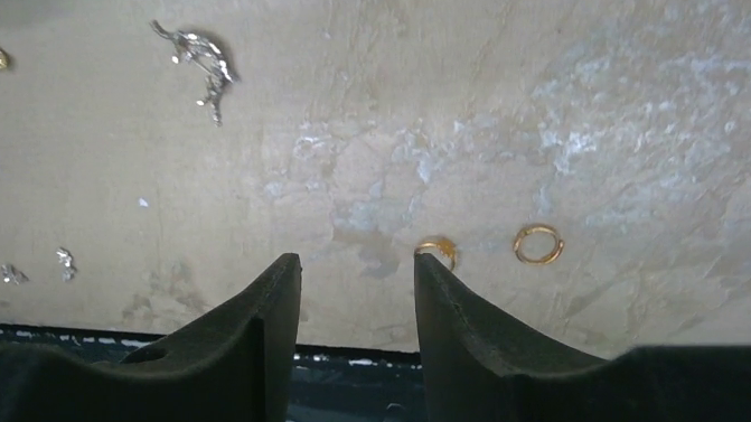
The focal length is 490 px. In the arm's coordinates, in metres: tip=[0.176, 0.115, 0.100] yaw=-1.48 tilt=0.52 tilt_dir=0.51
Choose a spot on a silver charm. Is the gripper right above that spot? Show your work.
Silver charm: at (196, 48)
Going straight down, the gripper lands at: (402, 167)
Gap right in the picture ≈ -0.098 m
Gap up in the picture ≈ 0.053 m
Picture right, in the arm's axes = (cos(yaw), sin(yaw)) = (cos(-1.48), sin(-1.48)) = (0.091, -0.996)
Picture up, in the arm's axes = (-sin(yaw), cos(yaw)) = (0.996, 0.091)
Move = gap right · picture right + gap up · picture up = -0.098 · (0.091, -0.996) + 0.053 · (0.996, 0.091) = (0.044, 0.102) m
New position = tip + move = (0.176, 0.115) + (0.044, 0.102) = (0.220, 0.217) m
Distance to move = √(0.044² + 0.102²) = 0.111 m
Lined up (within 0.02 m)? 0.111 ≥ 0.02, so no
